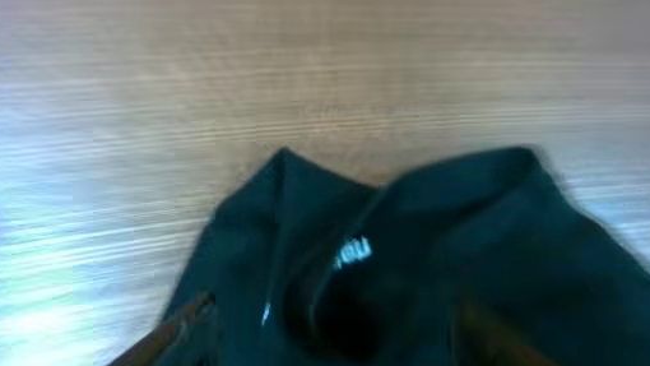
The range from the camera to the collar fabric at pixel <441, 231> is 17.8 cm.
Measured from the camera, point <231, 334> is 15.6 cm away.
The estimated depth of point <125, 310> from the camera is 15.4 cm.
